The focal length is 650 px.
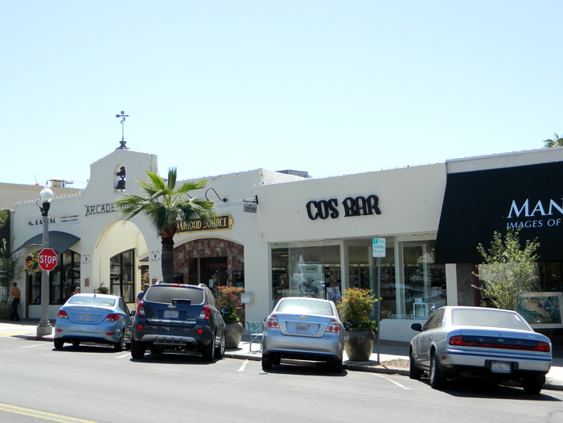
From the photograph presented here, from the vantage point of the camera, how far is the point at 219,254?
23.4 m

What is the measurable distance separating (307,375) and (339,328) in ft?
3.88

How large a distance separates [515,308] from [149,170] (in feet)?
50.8

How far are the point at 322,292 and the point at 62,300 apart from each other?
44.1ft

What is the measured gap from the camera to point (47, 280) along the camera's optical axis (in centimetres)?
2164

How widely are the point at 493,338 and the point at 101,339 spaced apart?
971 centimetres

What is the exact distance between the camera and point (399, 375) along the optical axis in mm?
13391

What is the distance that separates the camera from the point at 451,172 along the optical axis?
1780 cm

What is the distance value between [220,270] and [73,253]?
8222mm

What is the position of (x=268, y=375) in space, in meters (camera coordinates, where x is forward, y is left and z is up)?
(12.49, 0.26, -3.14)

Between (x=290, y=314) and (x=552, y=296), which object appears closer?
(x=290, y=314)

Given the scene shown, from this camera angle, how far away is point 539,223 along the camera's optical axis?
52.0ft

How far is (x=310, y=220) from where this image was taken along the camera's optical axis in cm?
2080

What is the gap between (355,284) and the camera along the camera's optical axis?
818 inches

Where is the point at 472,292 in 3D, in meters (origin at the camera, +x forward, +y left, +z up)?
(17.92, -5.27, -2.22)

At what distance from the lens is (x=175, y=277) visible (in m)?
24.6

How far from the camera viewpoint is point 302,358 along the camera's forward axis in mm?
13055

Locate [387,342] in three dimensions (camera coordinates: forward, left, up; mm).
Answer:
(19062, -3101, -3821)

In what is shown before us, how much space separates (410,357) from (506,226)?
515 cm

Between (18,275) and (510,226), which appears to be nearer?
(510,226)

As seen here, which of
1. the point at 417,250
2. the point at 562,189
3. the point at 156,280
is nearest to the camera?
the point at 562,189

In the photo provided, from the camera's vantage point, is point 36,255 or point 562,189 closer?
point 562,189

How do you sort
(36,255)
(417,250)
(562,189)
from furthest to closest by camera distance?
(36,255) > (417,250) > (562,189)
